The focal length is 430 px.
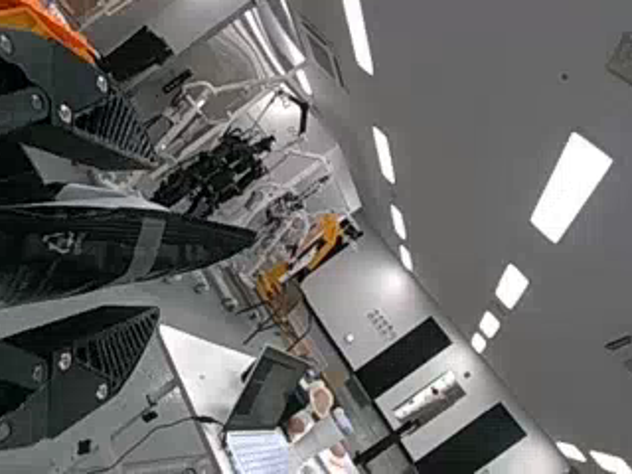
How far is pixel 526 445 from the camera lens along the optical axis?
25.316 ft

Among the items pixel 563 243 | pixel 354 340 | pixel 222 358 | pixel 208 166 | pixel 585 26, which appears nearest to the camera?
pixel 222 358

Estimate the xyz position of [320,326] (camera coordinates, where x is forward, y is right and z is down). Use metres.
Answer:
(7.644, 0.078, 1.597)

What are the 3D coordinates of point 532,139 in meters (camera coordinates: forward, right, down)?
(2.963, 1.469, -0.667)

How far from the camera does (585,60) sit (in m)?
2.18

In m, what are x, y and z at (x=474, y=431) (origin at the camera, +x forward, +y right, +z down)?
(7.704, 2.814, 3.459)

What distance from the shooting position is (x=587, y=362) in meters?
4.48

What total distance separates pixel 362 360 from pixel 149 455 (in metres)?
6.04

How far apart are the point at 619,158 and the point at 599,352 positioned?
8.262ft

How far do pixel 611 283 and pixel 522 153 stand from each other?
1.19 metres

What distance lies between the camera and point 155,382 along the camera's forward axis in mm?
2373

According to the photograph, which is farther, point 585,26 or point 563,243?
point 563,243

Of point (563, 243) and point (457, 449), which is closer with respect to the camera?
point (563, 243)

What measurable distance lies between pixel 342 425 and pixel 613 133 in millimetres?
2097

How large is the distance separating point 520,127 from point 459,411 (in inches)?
246.21

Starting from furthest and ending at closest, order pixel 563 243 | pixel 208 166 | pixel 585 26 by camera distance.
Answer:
pixel 563 243 → pixel 208 166 → pixel 585 26

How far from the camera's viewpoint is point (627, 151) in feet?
7.60

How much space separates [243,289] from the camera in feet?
18.10

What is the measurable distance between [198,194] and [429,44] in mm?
2147

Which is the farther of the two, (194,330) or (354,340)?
(354,340)

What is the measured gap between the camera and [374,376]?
25.226 ft

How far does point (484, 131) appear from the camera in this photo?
341.3cm

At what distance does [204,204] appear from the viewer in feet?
11.04
